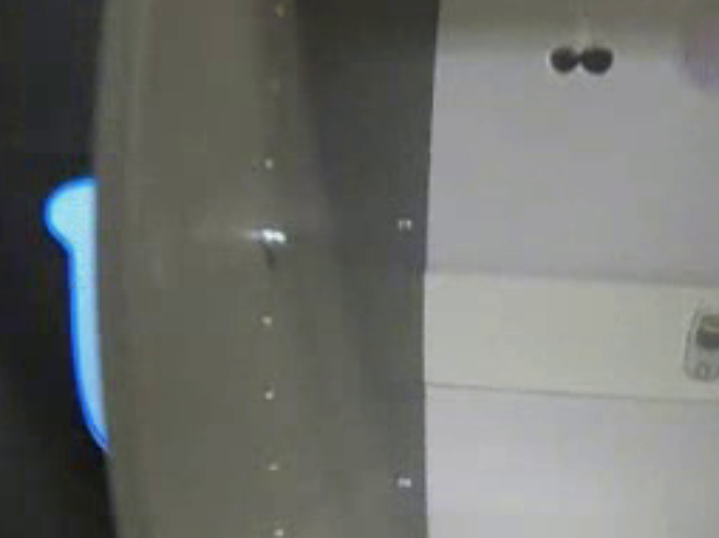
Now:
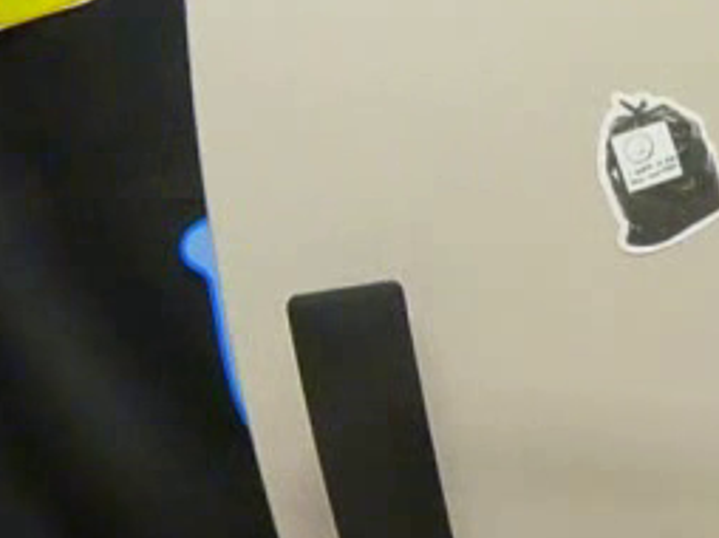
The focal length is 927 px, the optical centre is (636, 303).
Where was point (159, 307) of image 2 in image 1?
[6, 265]
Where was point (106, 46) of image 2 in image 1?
out of view
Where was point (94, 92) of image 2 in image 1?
out of view
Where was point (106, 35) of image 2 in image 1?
out of view
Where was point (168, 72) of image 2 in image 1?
out of view
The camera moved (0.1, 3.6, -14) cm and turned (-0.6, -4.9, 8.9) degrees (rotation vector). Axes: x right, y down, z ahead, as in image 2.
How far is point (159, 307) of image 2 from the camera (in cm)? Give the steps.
In image 1: (6, 265)
Lens distortion: too large to triangulate
Depth ~ 84.4 cm
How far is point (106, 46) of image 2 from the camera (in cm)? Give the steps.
In image 1: out of view, so can't triangulate
Depth ~ 82.0 cm
